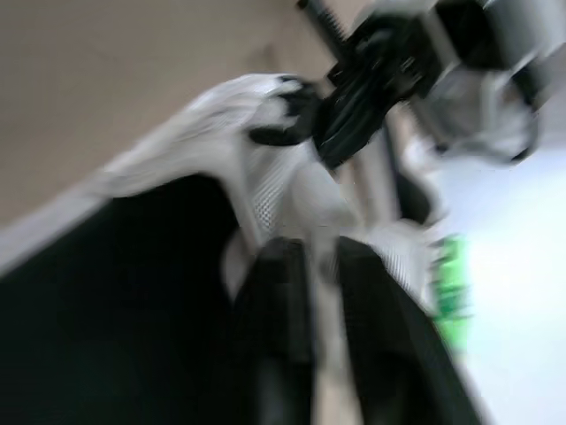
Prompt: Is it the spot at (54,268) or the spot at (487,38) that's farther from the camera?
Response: the spot at (487,38)

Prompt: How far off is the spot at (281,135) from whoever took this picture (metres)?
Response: 0.139m

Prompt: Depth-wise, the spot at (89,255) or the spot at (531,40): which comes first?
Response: the spot at (89,255)

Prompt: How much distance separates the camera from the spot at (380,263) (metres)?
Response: 0.081m

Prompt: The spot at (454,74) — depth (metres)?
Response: 0.169m

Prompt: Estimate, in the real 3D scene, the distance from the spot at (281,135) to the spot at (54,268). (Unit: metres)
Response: 0.095m

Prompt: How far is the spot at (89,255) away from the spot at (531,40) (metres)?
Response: 0.201m

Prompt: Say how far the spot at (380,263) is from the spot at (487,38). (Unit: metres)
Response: 0.135m

